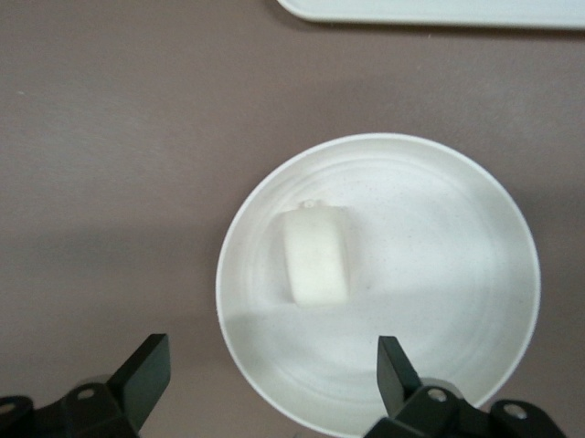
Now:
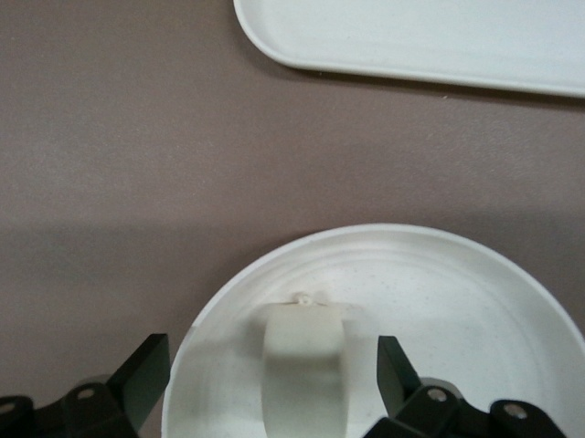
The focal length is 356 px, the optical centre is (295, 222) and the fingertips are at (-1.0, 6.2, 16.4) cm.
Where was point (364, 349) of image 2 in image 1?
[359, 238]
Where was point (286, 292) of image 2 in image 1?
[295, 201]
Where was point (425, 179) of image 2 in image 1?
[413, 102]
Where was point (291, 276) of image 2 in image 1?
[299, 188]
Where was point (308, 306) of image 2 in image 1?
[312, 208]
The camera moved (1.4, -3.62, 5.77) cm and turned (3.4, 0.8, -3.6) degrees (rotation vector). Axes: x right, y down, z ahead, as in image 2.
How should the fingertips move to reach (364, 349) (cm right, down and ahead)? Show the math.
In image 1: (359, 238)
Lens distortion: small
With the camera's turn undone = (359, 238) rotated by (-3.4, -0.8, 3.6) degrees = (352, 263)
Disparity in y = 263 − 349 = -86 px
Pixels from centre = 263 − 222 = 41 px
Depth = (focal length × move down − pixels from centre × move ahead) ÷ disparity = (356 × (-3.62) − 41 × 5.77) ÷ (-86) = (-1288.72 − 236.57) ÷ (-86) = -1525.29 ÷ (-86) = 17.7 cm
Right of the camera = (x − centre x) × depth ÷ focal length = (364 − 295) × 17.7 ÷ 356 = 3.4 cm
Down from the camera = (y − centre y) × depth ÷ focal length = (349 − 222) × 17.7 ÷ 356 = 6.3 cm
Offset = (right, down, depth) − fingertips = (3.4, 6.3, 17.7) − (-1.0, 6.2, 16.4) = (4.4, 0.1, 1.3) cm
Would the fingertips close on that exact spot? maybe
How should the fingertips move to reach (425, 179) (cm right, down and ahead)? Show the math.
In image 1: (413, 102)
Lens distortion: small
With the camera's turn undone = (413, 102) rotated by (-3.4, -0.8, 3.6) degrees = (412, 133)
Disparity in y = 133 − 179 = -46 px
Pixels from centre = 133 − 222 = -89 px
Depth = (focal length × move down − pixels from centre × move ahead) ÷ disparity = (356 × (-3.62) − (-89) × 5.77) ÷ (-46) = (-1288.72 − (-513.53)) ÷ (-46) = -775.19 ÷ (-46) = 16.9 cm
Right of the camera = (x − centre x) × depth ÷ focal length = (425 − 295) × 16.9 ÷ 356 = 6.2 cm
Down from the camera = (y − centre y) × depth ÷ focal length = (179 − 222) × 16.9 ÷ 356 = -2.0 cm
Offset = (right, down, depth) − fingertips = (6.2, -2.0, 16.9) − (-1.0, 6.2, 16.4) = (7.2, -8.2, 0.5) cm
Would the fingertips close on that exact spot? no
